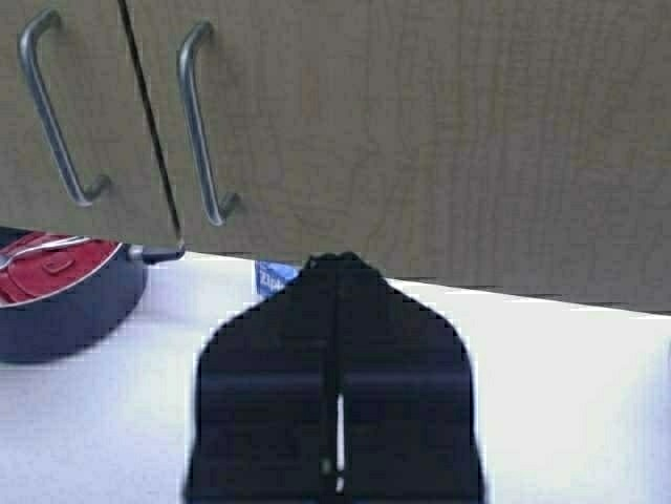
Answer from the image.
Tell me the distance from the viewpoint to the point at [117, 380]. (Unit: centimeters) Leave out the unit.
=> 70.5
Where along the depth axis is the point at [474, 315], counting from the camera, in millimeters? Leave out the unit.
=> 756
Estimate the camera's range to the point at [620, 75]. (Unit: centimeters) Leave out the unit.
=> 27.8
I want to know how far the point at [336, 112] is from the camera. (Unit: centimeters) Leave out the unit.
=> 31.7
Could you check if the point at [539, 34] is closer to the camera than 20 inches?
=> Yes
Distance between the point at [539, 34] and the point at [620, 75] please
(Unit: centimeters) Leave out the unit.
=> 3.8
